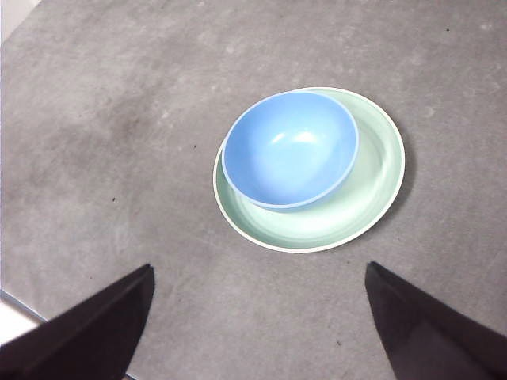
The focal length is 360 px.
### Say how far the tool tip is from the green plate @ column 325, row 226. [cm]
Around 24.4 centimeters.

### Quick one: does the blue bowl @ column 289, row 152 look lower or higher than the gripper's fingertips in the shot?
Higher.

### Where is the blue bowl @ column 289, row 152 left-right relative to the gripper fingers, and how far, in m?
0.034 meters to the right.

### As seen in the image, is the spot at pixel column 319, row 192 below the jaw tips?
No.

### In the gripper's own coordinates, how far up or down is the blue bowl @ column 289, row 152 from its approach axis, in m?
0.038 meters down.

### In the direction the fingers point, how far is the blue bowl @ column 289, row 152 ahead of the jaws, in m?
Around 0.296 meters.

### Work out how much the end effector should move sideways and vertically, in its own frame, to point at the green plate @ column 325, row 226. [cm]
6.5 centimeters to the right, 9.2 centimeters down.

